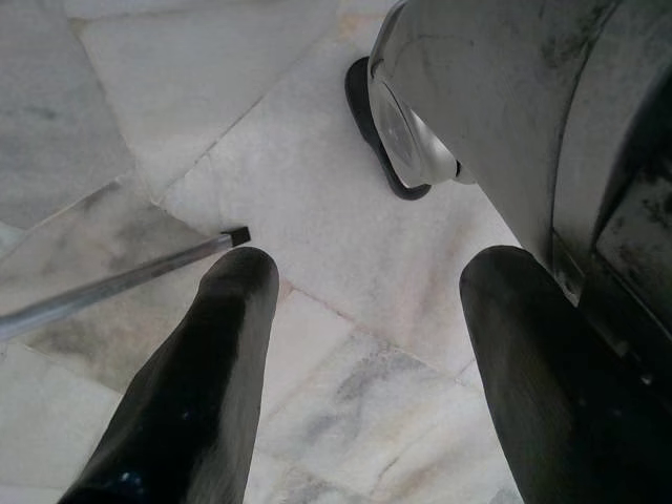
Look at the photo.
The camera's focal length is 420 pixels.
Which lies at the greater depth: the spot at (401, 250) or the spot at (573, 25)?
spot at (401, 250)
Depth to the spot at (542, 271), please. Give it in metres. Roughly is fine. Digits only.
0.09
From where the camera is, is the spot at (645, 229) the more distant one compared to the spot at (50, 219)?
no
What's the depth of the spot at (315, 229) in this frame? Give it in metres. Roughly is fine. Digits only.
0.57
What depth does the camera see the spot at (285, 177) at? Give it in metres. Roughly is fine. Digits only.
0.55
